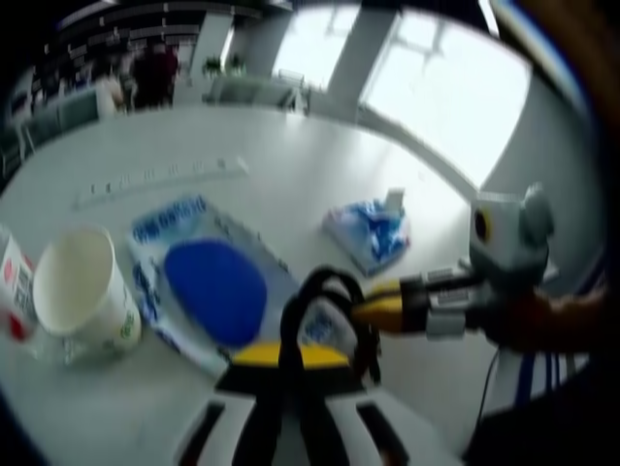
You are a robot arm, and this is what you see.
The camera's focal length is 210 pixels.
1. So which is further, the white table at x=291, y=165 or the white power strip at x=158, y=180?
the white table
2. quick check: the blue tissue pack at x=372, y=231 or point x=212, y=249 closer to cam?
point x=212, y=249
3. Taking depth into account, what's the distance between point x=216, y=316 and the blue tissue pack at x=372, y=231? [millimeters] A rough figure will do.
213 mm
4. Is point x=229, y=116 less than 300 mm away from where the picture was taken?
no
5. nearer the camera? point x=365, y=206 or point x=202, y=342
point x=202, y=342
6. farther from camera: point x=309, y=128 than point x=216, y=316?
yes
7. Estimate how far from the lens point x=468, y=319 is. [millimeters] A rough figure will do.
106 mm
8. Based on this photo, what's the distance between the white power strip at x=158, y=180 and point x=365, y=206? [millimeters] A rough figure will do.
339 mm
